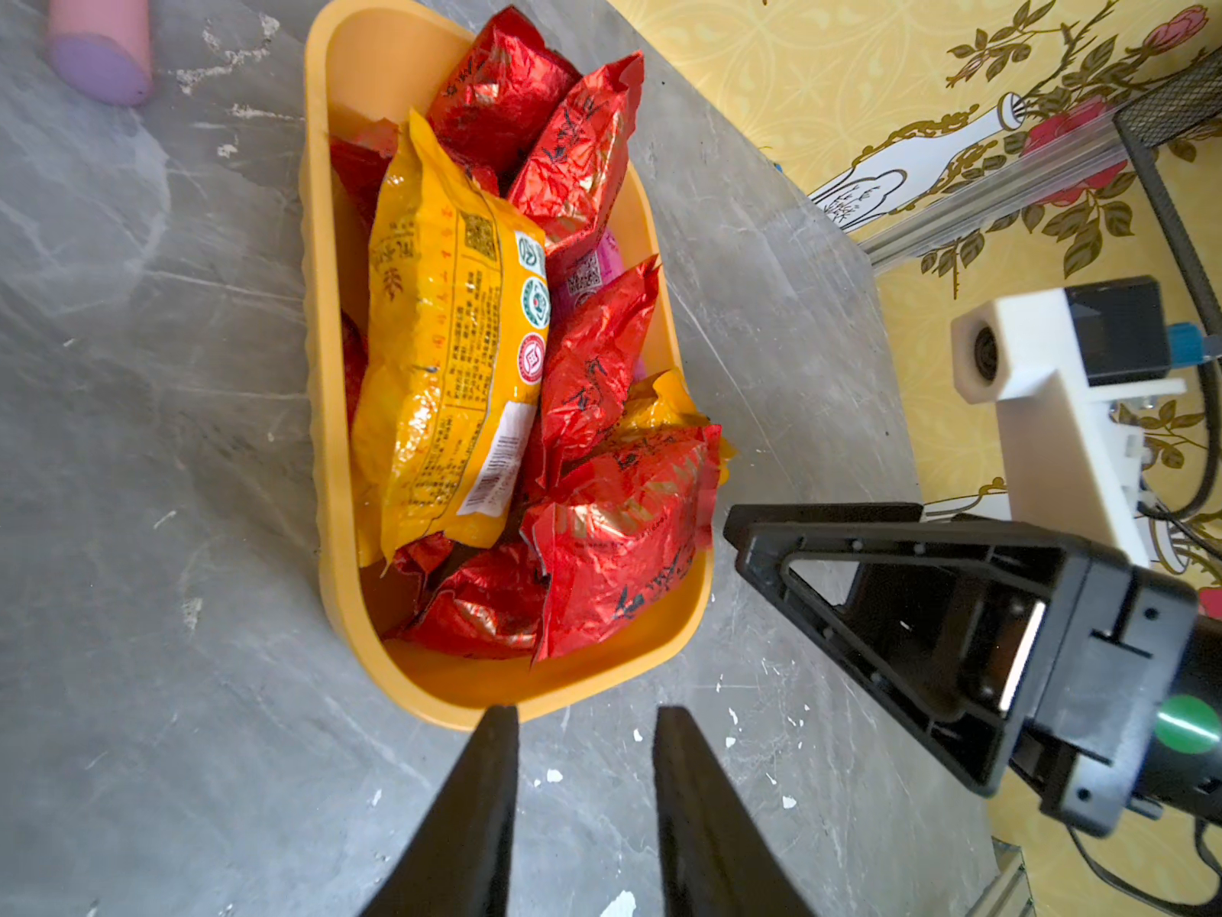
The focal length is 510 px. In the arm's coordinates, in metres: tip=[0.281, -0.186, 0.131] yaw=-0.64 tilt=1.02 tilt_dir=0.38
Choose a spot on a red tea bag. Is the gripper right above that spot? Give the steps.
Red tea bag: pixel (501, 93)
Spot straight below the gripper: (429, 704)
Error right in the image ≈ 0.002 m
Error up in the image ≈ 0.201 m
Image right, in the arm's axes = (cos(yaw), sin(yaw)) = (cos(-0.64), sin(-0.64)) = (0.802, -0.597)
Image up, in the arm's axes = (-sin(yaw), cos(yaw)) = (0.597, 0.802)
Move = error right × image right + error up × image up = 0.002 × (0.802, -0.597) + 0.201 × (0.597, 0.802) = (0.122, 0.160) m
Target = tip + move = (0.281, -0.186) + (0.122, 0.160) = (0.403, -0.026) m
Distance to move = √(0.122² + 0.160²) = 0.201 m
Lined up (within 0.02 m)? 0.201 ≥ 0.02, so no
